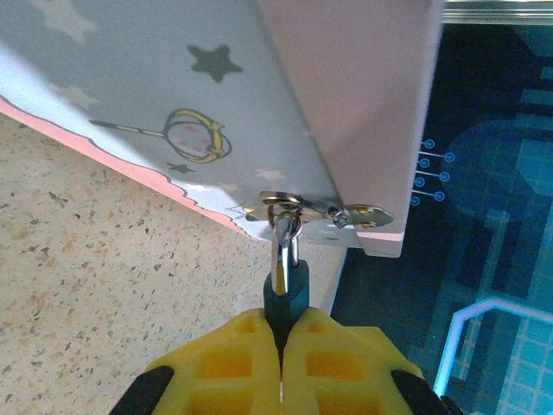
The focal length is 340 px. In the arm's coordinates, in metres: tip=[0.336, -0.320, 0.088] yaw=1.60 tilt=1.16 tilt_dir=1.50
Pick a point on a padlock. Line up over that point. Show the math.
Padlock: at (289, 291)
Spot straight below the gripper: (90, 258)
Error right in the image: about 0.000 m
Error up in the image: about 0.016 m (as if seen from straight overhead; perspective puts the point's pixel below the landing spot)
Image right, in the arm's axes = (cos(yaw), sin(yaw)) = (cos(1.60), sin(1.60)) = (-0.029, 1.000)
Image up, in the arm's axes = (-sin(yaw), cos(yaw)) = (-1.000, -0.029)
Move = error right * image right + error up * image up = 0.000 * (-0.029, 1.000) + 0.016 * (-1.000, -0.029) = (-0.016, 0.000) m
Target = tip + move = (0.336, -0.320) + (-0.016, 0.000) = (0.320, -0.320) m
Distance to move = sqrt((-0.016)^2 + 0.000^2) = 0.016 m
Lined up before moving (within 0.02 m)? 0.016 < 0.02, so yes
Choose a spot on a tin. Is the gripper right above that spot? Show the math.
Tin: at (155, 94)
Spot straight below the gripper: (90, 258)
Error right in the image: about -0.010 m (as if seen from straight overhead; perspective puts the point's pixel right of the landing spot)
Error up in the image: about 0.064 m
Image right, in the arm's axes = (cos(yaw), sin(yaw)) = (cos(1.60), sin(1.60)) = (-0.029, 1.000)
Image up, in the arm's axes = (-sin(yaw), cos(yaw)) = (-1.000, -0.029)
Move = error right * image right + error up * image up = -0.010 * (-0.029, 1.000) + 0.064 * (-1.000, -0.029) = (-0.064, -0.012) m
Target = tip + move = (0.336, -0.320) + (-0.064, -0.012) = (0.272, -0.332) m
Distance to move = sqrt((-0.064)^2 + (-0.012)^2) = 0.065 m
Lined up (within 0.02 m)? 0.065 >= 0.02, so no
